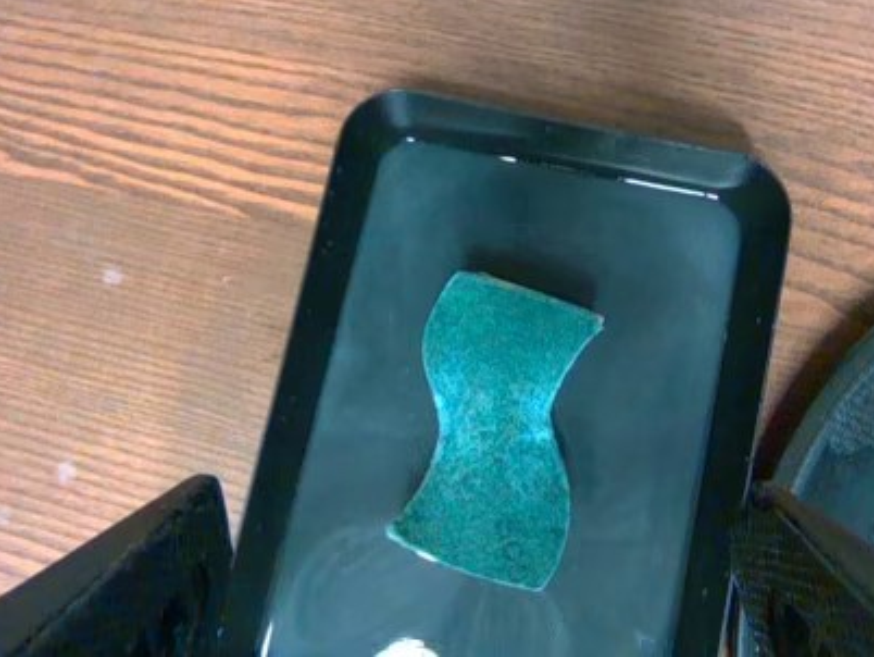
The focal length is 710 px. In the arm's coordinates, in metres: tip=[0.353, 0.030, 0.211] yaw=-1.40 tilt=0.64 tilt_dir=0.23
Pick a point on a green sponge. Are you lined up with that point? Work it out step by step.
Green sponge: at (498, 427)
Going straight down, the gripper lands at: (496, 439)
Offset right in the picture ≈ 0.001 m
Offset up in the picture ≈ 0.005 m
Picture right, in the arm's axes = (cos(yaw), sin(yaw)) = (cos(-1.40), sin(-1.40)) = (0.170, -0.985)
Picture up, in the arm's axes = (-sin(yaw), cos(yaw)) = (0.985, 0.170)
Move = offset right × picture right + offset up × picture up = 0.001 × (0.170, -0.985) + 0.005 × (0.985, 0.170) = (0.005, 0.000) m
New position = tip + move = (0.353, 0.030) + (0.005, 0.000) = (0.358, 0.030) m
Distance to move = √(0.005² + 0.000²) = 0.005 m
Lined up (within 0.02 m)? 0.005 < 0.02, so yes
